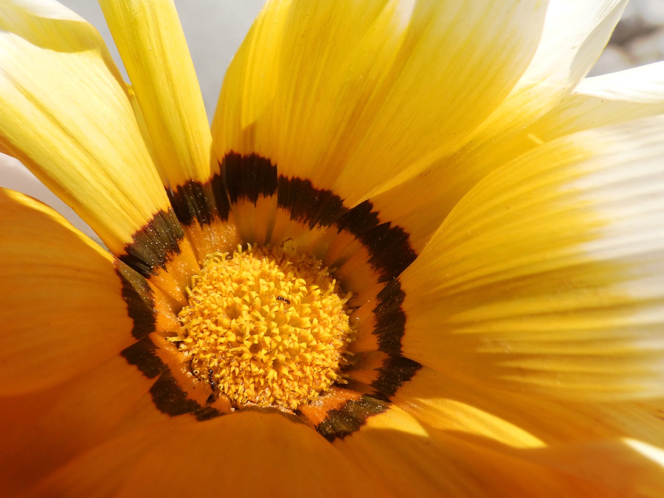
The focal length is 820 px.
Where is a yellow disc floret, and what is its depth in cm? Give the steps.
Position in the image: (264, 327)
Endpoints: (187, 290), (343, 362)
Size in pixels = √((343 − 187)² + (362 − 290)²) = 172 px
Physical size ≈ 1.6 cm
Depth = focal length × physical size / size in pixels = 820 × 1.6 / 172 = 7.6 cm
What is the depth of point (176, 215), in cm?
7.8
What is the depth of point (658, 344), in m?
0.06
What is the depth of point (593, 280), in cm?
6.1
